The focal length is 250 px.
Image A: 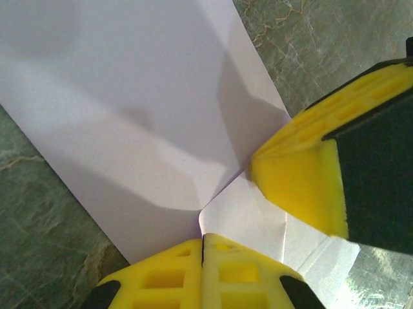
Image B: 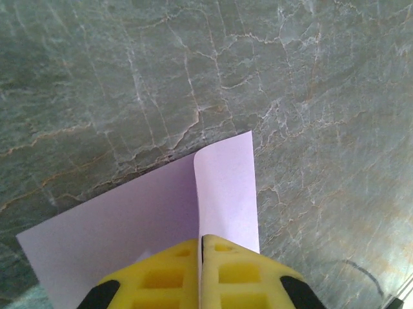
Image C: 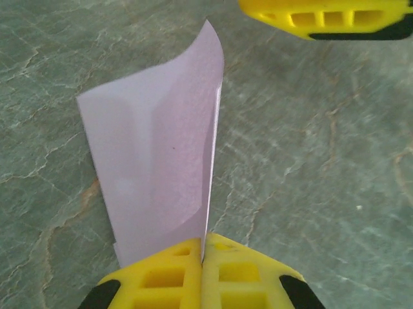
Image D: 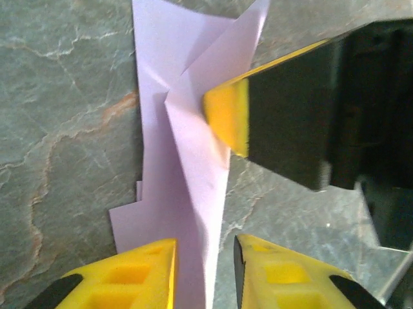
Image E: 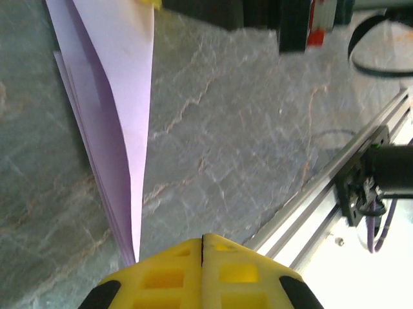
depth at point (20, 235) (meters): 0.097
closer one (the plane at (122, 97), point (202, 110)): plane at (122, 97)
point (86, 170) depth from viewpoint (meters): 0.113
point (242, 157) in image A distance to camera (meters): 0.110
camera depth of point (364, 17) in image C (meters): 0.098
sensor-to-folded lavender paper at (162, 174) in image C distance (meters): 0.147
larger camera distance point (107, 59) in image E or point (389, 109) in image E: point (389, 109) in image E
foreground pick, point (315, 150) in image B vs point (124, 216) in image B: point (124, 216) in image B
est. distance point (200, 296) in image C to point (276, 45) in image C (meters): 0.243
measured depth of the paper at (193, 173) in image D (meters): 0.126
